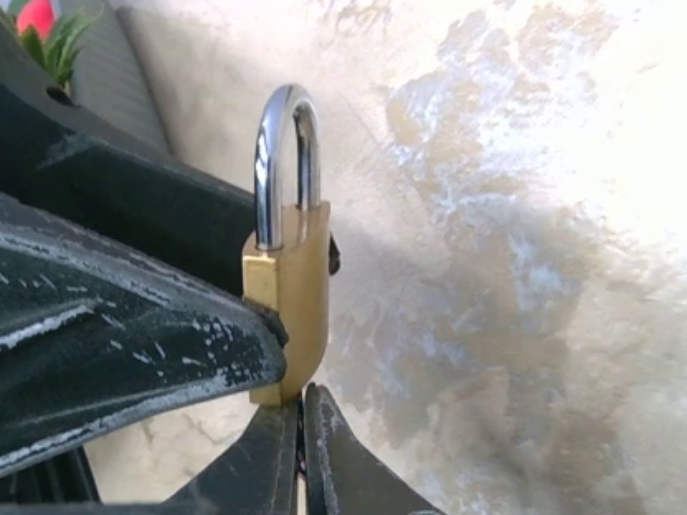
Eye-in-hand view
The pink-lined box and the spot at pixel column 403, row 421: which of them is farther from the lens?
I can't spot any pink-lined box.

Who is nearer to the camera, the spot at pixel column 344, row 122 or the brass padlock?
Going with the brass padlock.

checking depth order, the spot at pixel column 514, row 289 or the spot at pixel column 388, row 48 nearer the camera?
The spot at pixel column 514, row 289 is nearer the lens.

